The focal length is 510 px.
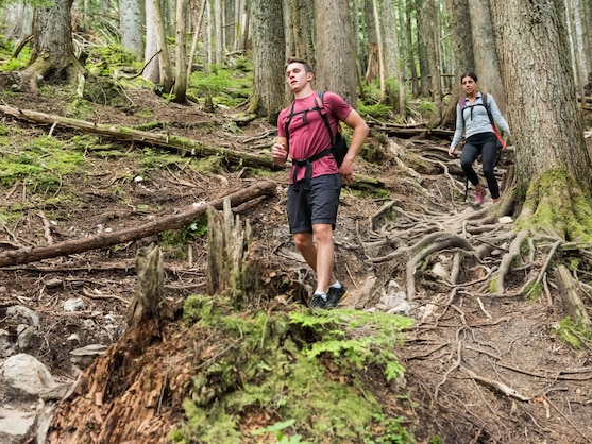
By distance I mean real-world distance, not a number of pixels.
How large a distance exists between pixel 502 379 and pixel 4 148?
653 cm

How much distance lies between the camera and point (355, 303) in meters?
5.22

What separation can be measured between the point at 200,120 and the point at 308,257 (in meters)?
5.77

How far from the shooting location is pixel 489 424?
10.5ft

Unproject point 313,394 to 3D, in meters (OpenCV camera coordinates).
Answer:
(0.09, 0.87, 2.55)

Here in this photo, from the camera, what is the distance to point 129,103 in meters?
9.45

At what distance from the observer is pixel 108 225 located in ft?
19.2

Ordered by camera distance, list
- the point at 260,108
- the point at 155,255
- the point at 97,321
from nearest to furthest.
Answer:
the point at 155,255
the point at 97,321
the point at 260,108

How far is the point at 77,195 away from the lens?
6253 mm

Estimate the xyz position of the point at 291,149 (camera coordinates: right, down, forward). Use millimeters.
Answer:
(-38, -655, 4543)

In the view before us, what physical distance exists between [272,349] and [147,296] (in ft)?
2.52

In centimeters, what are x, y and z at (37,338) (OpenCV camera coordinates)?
(-202, 91, 395)

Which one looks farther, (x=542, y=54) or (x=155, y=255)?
(x=542, y=54)

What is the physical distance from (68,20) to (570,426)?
31.9 ft

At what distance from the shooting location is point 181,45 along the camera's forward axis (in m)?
10.2

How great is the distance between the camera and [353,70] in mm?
9007

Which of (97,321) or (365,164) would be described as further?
(365,164)

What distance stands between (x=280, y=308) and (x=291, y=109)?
214 centimetres

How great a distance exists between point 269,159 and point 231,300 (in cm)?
508

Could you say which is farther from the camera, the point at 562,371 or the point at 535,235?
the point at 535,235

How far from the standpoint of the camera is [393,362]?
110 inches

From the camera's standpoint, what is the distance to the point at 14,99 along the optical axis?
26.7 feet

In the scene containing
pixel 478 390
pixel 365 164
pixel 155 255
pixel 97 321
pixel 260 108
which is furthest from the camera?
pixel 260 108
